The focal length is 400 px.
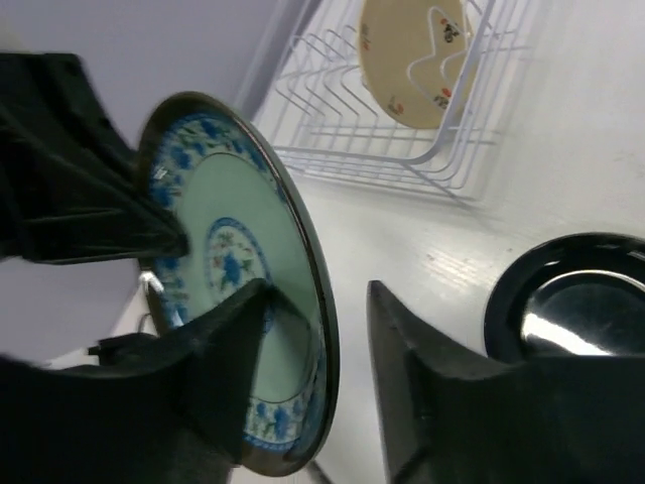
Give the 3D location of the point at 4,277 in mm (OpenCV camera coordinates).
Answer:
(-498, 59, 595)

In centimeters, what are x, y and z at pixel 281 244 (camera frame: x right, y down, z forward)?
(-1.8, 0.2, 14.1)

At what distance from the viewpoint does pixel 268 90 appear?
72.0 cm

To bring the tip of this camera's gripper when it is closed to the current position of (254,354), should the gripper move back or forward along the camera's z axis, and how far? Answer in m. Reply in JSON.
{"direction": "back", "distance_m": 0.018}

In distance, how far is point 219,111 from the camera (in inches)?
5.33

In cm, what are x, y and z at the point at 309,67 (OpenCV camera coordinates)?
(-3.5, -28.1, 64.4)

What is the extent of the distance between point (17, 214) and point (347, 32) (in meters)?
0.548

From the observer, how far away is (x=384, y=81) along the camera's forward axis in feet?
1.235

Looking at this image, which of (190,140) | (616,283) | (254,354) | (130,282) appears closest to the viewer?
(254,354)

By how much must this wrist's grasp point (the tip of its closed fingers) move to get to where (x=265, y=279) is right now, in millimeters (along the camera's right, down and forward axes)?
(-20, -3, 7)

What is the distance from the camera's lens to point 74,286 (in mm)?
666

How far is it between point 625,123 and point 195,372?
393mm

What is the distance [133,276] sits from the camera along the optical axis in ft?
2.376

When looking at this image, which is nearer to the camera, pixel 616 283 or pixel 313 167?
pixel 616 283

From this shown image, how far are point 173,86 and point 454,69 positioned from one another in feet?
1.466

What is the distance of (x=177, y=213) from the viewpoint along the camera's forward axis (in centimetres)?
19.3

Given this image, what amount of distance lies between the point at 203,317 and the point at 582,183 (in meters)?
0.347

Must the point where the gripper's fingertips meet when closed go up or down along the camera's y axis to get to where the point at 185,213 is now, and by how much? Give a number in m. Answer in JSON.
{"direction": "up", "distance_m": 0.031}

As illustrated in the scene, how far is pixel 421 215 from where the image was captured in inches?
16.66

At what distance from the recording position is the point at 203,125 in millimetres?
152

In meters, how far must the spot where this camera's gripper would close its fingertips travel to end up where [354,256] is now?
0.315

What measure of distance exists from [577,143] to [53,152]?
38.8cm

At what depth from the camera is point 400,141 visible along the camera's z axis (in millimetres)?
475

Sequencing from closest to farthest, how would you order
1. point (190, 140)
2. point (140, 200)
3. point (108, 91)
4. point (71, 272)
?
1. point (190, 140)
2. point (140, 200)
3. point (108, 91)
4. point (71, 272)

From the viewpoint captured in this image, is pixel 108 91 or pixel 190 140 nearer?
pixel 190 140

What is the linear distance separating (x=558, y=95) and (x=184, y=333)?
408 millimetres

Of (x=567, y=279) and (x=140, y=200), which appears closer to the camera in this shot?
(x=140, y=200)
